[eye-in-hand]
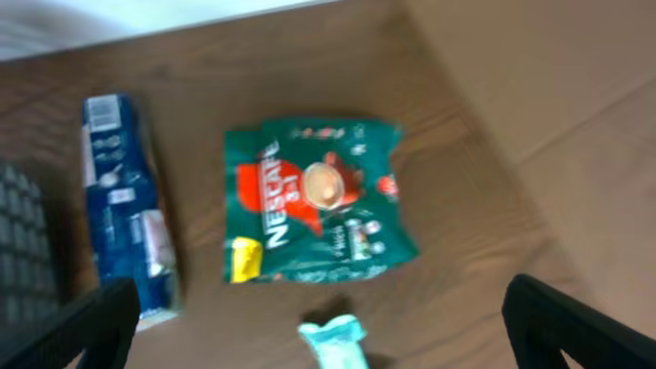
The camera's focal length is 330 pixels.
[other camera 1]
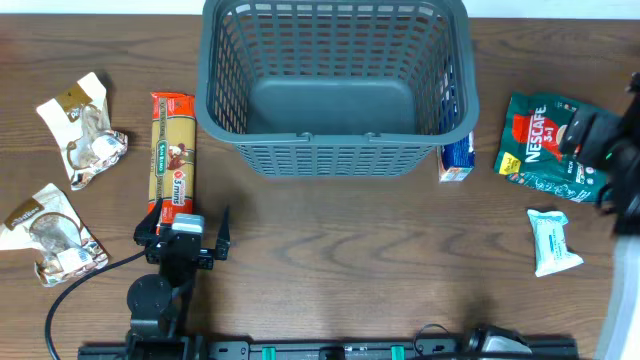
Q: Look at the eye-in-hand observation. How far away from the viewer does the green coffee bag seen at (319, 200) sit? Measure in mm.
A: 388
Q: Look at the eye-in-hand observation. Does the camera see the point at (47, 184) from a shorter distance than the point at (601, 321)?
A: No.
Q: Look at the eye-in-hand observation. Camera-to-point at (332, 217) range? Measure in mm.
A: 385
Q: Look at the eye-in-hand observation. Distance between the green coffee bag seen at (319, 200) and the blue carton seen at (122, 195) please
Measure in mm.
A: 217
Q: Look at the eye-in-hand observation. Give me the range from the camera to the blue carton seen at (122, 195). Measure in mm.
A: 363
